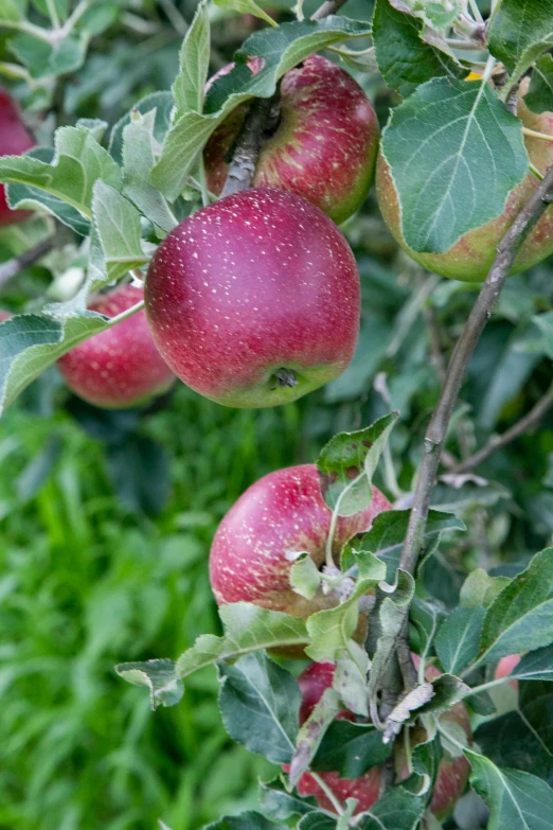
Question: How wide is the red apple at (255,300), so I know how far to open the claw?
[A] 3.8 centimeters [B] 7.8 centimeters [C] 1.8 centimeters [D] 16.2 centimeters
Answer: [B]

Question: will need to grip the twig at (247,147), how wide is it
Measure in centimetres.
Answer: 0.9 centimeters

